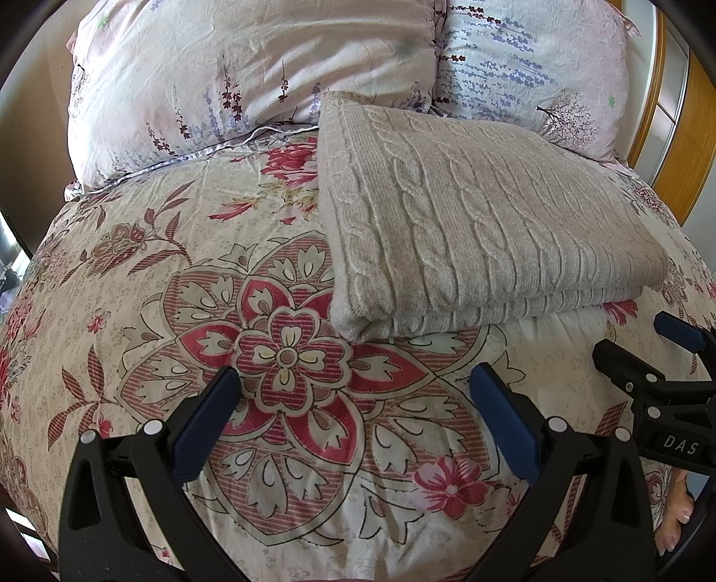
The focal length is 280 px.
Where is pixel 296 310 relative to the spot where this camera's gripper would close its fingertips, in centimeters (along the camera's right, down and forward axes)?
(-2.9, -2.6, -0.1)

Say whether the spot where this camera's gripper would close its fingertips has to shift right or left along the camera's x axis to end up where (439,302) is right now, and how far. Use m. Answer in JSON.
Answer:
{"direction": "right", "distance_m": 0.032}

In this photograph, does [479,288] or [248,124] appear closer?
[479,288]

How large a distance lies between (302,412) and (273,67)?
29.4 cm

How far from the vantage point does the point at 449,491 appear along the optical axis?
0.257 feet

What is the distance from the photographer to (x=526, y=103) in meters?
0.259

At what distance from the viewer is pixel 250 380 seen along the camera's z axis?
10.9cm

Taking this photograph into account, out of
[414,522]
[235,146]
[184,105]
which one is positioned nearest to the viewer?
[414,522]

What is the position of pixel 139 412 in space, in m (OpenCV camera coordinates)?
(-0.108, 0.060, 0.096)

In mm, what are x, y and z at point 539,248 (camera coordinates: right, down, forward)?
(80, -19, 100)

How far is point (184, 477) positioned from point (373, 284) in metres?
0.090

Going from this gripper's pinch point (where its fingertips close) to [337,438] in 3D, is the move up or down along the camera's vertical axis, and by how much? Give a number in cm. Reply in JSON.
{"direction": "down", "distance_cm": 2.1}

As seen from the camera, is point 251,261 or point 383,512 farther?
point 251,261

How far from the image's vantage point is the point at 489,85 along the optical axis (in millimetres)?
251

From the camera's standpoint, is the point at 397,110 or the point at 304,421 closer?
the point at 304,421

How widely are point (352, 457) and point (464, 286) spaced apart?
78 millimetres

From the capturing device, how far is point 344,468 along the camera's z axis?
88 mm

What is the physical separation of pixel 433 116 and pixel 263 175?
151 mm

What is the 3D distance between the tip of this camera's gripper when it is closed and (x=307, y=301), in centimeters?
3.8

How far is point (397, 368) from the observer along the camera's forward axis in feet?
0.372

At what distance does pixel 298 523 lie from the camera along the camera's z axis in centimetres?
7.4

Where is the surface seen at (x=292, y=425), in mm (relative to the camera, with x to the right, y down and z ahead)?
(-25, 52, 98)

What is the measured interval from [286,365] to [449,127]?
187mm

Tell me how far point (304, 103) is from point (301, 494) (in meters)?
0.317

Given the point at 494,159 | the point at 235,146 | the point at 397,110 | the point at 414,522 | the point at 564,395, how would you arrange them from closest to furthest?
the point at 414,522 → the point at 564,395 → the point at 494,159 → the point at 397,110 → the point at 235,146

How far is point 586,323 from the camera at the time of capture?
0.123 m

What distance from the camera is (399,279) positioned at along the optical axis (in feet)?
0.323
